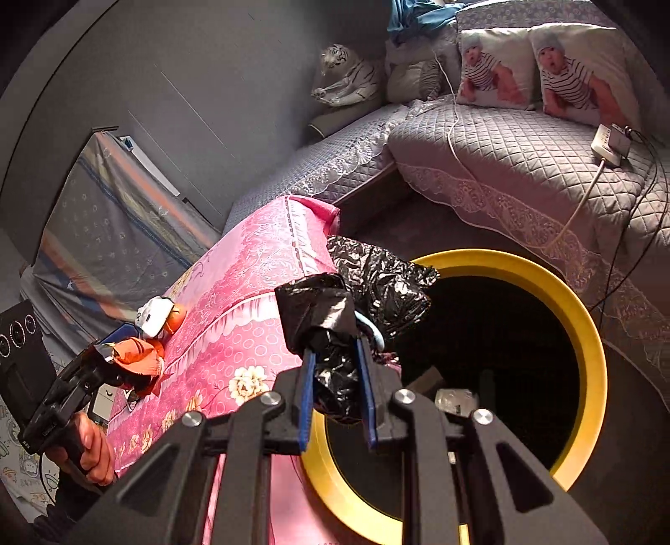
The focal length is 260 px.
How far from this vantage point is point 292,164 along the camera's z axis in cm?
146.0

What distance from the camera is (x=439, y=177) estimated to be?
2.532 feet

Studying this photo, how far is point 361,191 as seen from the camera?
110.6 cm

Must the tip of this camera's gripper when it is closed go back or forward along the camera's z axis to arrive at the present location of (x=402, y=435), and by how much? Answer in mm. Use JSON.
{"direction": "back", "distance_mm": 65}

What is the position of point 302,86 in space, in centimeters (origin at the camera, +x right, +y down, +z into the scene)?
(-25.2, -151.2, 152.5)

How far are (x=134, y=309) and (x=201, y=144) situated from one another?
4.533 ft

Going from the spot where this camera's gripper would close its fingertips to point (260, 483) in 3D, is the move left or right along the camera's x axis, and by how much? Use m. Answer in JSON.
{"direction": "left", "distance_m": 0.019}

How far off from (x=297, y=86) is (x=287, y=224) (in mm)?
1698

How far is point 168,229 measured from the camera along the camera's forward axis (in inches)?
54.27

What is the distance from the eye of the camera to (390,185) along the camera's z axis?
1115mm

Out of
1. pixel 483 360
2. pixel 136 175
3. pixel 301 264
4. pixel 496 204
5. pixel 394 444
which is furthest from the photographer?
pixel 136 175

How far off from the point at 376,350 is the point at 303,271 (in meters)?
0.31

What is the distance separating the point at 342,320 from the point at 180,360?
0.38 meters

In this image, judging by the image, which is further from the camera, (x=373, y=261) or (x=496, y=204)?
(x=496, y=204)

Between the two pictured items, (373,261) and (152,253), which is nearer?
(373,261)

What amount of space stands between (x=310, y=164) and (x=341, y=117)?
2.008 ft

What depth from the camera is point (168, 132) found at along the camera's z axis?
1.41 metres

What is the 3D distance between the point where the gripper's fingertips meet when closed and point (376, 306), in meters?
0.04

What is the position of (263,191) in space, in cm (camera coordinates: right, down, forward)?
(-40.4, -53.1, 135.0)

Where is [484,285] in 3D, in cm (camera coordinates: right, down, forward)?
(14.7, 0.0, 22.4)

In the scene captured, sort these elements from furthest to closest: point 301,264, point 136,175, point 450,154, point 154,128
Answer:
point 154,128 → point 136,175 → point 450,154 → point 301,264

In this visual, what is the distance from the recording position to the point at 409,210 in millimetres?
1220

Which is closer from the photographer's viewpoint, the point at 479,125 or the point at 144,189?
the point at 479,125

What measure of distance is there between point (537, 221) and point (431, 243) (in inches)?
22.63

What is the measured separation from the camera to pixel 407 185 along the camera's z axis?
1134mm

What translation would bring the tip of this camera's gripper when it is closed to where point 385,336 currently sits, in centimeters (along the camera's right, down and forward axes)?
(2.7, -0.9, 0.8)

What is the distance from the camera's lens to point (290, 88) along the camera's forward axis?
1.51m
